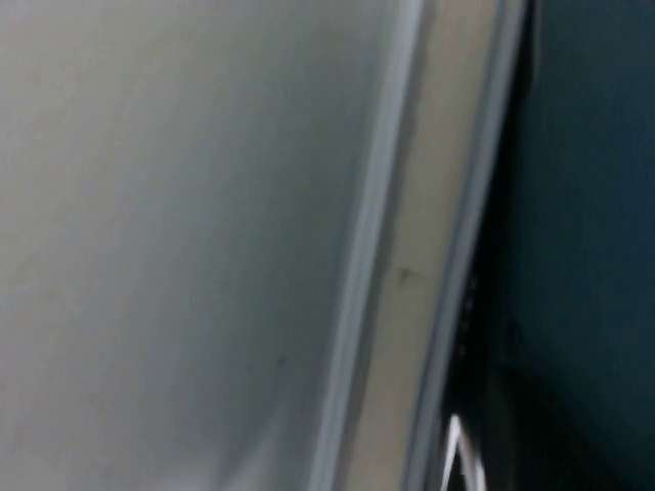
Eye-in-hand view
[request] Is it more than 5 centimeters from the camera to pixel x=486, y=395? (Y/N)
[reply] Y
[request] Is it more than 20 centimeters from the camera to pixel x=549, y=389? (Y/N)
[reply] N
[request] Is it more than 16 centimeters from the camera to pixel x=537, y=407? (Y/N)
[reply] N
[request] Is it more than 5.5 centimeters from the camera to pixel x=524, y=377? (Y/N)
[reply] Y
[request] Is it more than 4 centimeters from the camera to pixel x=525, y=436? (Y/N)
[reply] Y
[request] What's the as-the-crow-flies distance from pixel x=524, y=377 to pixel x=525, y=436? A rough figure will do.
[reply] approximately 2 centimeters
